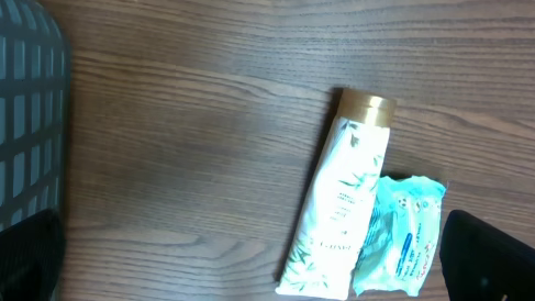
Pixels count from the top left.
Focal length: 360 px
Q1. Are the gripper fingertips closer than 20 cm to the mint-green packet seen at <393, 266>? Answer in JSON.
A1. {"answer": false}

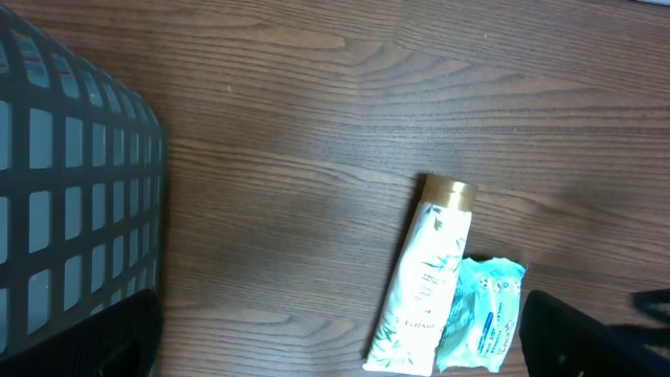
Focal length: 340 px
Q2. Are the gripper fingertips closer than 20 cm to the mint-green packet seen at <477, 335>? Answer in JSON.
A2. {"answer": false}

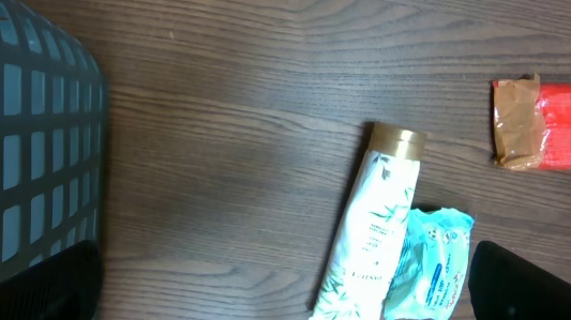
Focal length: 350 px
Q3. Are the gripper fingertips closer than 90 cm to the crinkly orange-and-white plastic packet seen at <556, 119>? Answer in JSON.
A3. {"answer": true}

